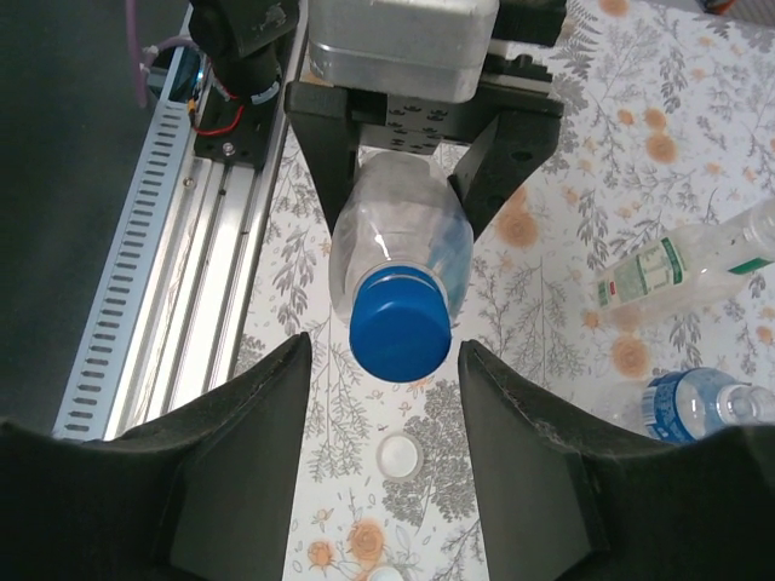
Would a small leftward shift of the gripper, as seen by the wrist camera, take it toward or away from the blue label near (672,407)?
away from
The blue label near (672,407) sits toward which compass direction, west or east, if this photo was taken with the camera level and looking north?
east
